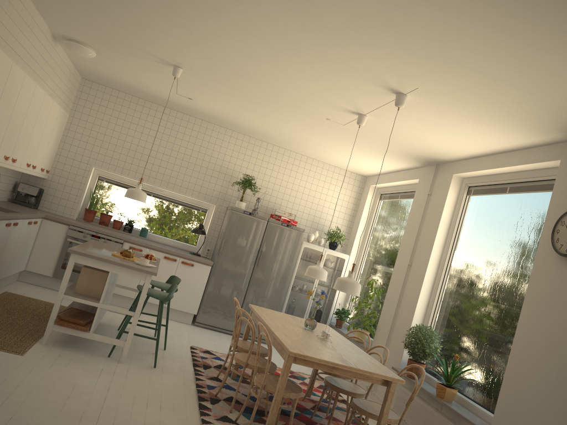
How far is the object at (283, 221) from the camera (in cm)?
740.5
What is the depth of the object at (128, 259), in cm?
488.5
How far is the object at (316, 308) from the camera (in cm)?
457.1
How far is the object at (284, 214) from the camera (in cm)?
741.4
